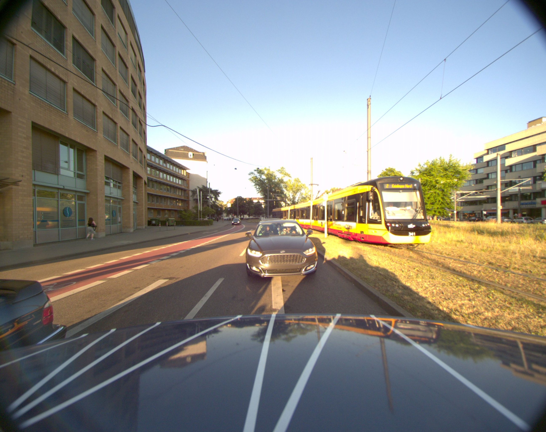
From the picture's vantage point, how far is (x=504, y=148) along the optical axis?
53408 mm

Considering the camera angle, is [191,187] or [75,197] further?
[191,187]

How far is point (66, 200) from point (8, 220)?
20.6ft

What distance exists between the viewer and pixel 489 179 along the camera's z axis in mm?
61187

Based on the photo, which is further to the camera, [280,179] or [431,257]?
[280,179]

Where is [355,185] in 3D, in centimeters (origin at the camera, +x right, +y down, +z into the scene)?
(483, -190, 1134)

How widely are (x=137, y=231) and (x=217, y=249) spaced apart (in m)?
17.6

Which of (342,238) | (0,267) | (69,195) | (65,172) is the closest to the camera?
(0,267)

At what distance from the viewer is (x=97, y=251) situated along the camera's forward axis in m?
10.4

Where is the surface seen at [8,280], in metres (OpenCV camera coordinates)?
(-8.08, 1.91, 5.84)

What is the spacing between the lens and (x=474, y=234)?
15.0 m

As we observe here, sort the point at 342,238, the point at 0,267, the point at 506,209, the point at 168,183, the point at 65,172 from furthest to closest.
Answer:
the point at 506,209 > the point at 168,183 > the point at 65,172 > the point at 342,238 > the point at 0,267

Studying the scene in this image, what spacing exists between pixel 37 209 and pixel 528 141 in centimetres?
8868

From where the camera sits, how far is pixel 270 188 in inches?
2725

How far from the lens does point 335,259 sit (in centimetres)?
700

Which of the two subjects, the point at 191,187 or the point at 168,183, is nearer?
the point at 168,183

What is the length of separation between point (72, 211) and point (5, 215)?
440cm

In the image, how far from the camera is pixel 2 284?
554 cm

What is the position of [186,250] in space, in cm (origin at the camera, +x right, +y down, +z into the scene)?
(-475, 174, 1042)

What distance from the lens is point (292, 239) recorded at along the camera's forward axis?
5.69 meters

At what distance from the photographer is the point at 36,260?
8.17 meters

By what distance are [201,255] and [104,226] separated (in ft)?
41.3

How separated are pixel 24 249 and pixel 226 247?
402 inches
